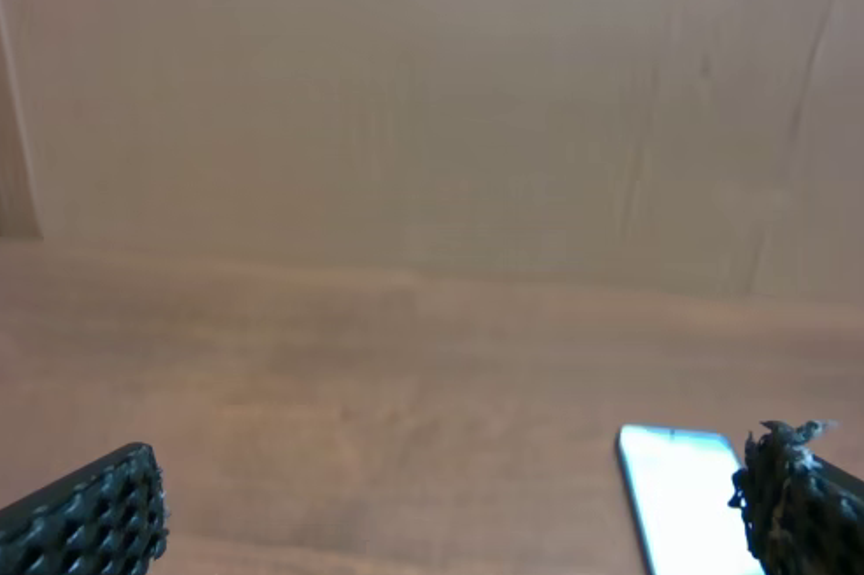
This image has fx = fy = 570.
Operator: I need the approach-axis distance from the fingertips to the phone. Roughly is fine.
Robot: 207 millimeters.
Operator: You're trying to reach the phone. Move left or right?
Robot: Right.
